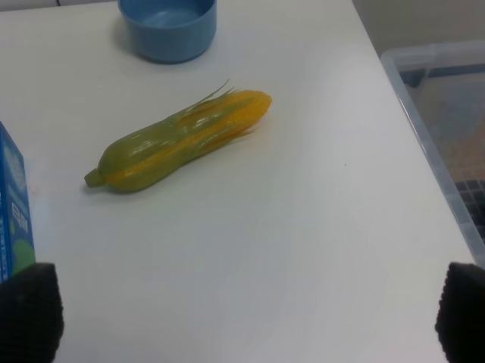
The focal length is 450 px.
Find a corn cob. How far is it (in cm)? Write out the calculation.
Pixel: (178, 143)
Opposite edges: (88, 187), (264, 93)
Apparent size = √((264 - 88)² + (187 - 93)²) = 200 px
Physical size ≈ 19.9 cm
Distance = focal length · physical size / apparent size = 450 · 19.9 / 200 = 44.8 cm
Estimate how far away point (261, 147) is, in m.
0.476
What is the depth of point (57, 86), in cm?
52.7
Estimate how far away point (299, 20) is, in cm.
60.2
